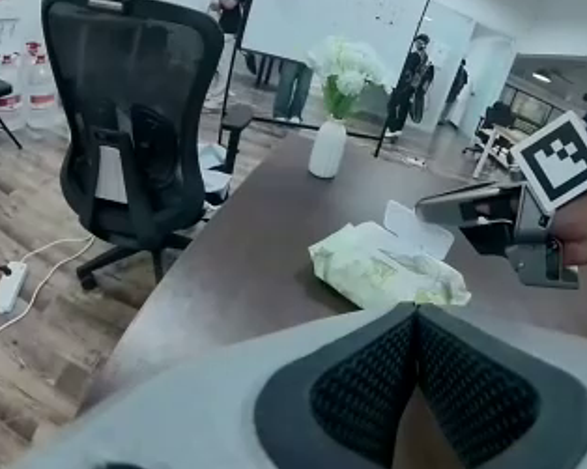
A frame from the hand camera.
distance between the pack near (378,268) and the point at (425,355) - 21.7 cm
the pack near (378,268) z distance from camera - 31.2 cm
straight-line distance the point at (442,124) to the point at (372,372) - 543.1 cm
depth to the point at (389,236) - 36.7 cm
